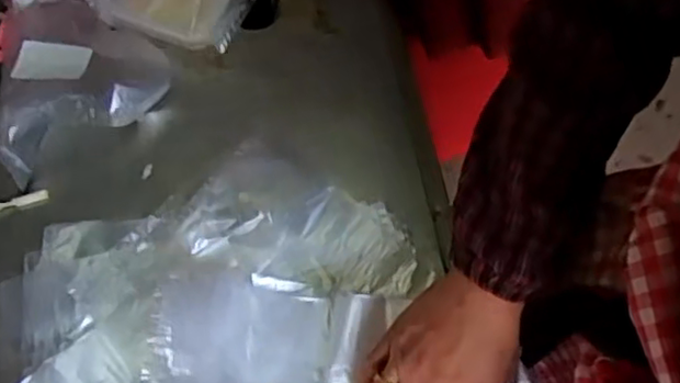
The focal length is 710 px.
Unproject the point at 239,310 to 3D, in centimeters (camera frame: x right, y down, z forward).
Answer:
(-7.7, 9.0, 54.7)

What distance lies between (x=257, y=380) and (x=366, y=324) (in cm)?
9.3

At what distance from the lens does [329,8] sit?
0.676 meters

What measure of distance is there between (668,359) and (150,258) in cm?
38.4

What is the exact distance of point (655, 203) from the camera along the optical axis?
374mm

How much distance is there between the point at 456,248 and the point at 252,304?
170mm

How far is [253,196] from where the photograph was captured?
1.914ft

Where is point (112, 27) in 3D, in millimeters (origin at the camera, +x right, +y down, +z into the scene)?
(-211, -152, 648)

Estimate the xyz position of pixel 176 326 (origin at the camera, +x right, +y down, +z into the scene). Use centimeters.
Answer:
(-11.9, 9.7, 51.9)

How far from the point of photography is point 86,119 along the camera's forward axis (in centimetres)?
56.7

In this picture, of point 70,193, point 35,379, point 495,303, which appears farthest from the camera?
point 70,193

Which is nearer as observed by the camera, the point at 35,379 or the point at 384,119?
the point at 35,379

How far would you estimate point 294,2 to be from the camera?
2.215 feet

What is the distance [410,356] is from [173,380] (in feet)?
0.534

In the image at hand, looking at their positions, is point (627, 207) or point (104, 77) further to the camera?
point (104, 77)

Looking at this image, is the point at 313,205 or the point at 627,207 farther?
the point at 313,205

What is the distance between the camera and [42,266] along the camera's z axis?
1.864ft

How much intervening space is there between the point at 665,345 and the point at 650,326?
1.1cm

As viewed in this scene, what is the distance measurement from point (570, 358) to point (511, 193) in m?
0.186

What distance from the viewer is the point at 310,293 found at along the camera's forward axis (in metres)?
0.571

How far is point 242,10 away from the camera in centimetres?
65.1

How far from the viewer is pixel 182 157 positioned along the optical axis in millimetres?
626

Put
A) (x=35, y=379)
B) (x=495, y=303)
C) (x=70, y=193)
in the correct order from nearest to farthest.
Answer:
1. (x=495, y=303)
2. (x=35, y=379)
3. (x=70, y=193)
